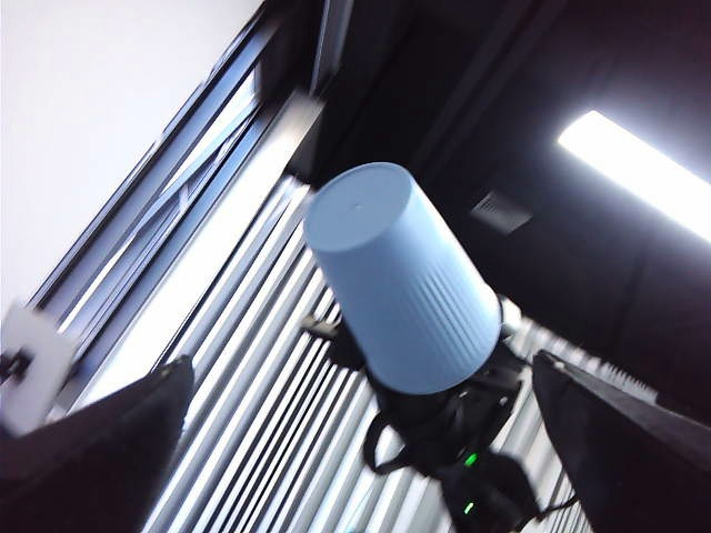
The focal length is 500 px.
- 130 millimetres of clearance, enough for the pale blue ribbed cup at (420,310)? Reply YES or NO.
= YES
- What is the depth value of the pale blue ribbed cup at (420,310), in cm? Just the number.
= 26.1
